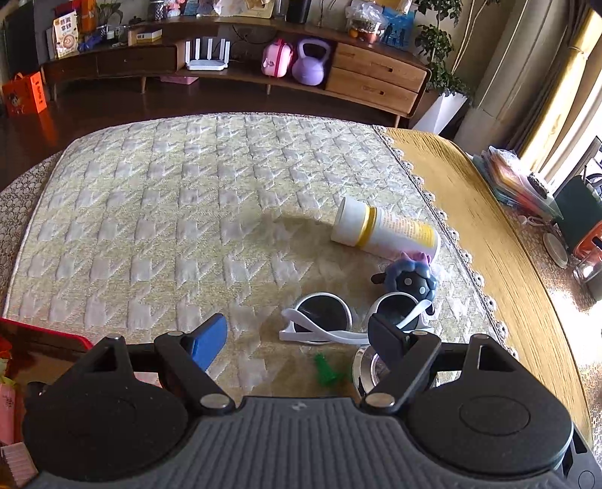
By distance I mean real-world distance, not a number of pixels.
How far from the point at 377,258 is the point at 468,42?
5.438 ft

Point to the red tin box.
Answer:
(45,334)

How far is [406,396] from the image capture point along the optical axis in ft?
0.20

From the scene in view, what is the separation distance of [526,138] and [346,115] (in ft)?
3.45

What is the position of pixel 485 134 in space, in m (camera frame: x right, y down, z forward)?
(1.097, -0.680, 1.274)

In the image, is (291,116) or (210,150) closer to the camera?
(210,150)

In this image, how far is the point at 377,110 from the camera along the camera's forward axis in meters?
1.49

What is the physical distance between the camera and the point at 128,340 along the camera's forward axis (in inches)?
7.21

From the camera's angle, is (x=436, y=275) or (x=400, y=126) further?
(x=400, y=126)

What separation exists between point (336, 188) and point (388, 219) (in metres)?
0.10

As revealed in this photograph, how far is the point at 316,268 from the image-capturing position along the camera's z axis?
25.8 centimetres

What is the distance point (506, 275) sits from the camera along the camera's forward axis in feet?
1.01

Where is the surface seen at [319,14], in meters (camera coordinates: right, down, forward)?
(0.126, -1.378, 1.212)

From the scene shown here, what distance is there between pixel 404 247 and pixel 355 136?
0.25m

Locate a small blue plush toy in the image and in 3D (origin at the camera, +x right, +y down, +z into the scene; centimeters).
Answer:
(409,278), at (9.2, 2.3, 21.8)

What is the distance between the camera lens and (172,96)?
1.36m

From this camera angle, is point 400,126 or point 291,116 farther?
point 400,126

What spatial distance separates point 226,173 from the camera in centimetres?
31.1

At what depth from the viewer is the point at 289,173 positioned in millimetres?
331
